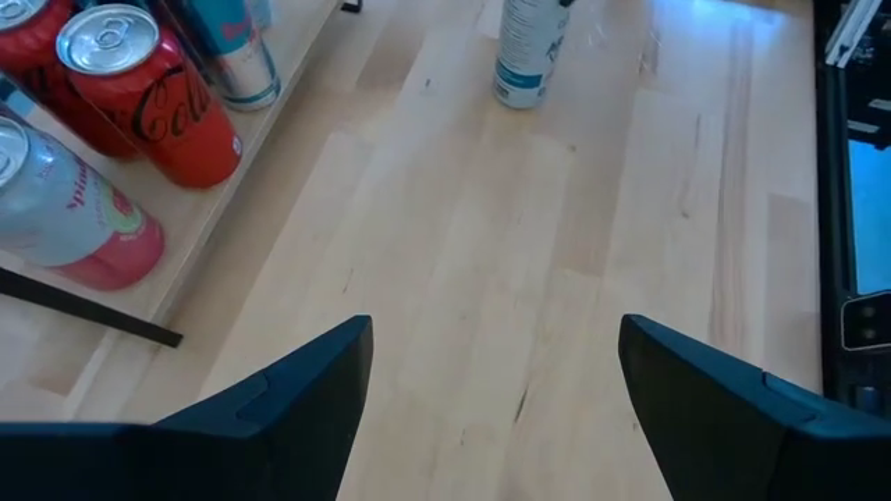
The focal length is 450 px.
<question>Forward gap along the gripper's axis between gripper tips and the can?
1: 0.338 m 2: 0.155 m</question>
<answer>1</answer>
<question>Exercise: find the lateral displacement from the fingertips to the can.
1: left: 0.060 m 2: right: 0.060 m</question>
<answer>2</answer>
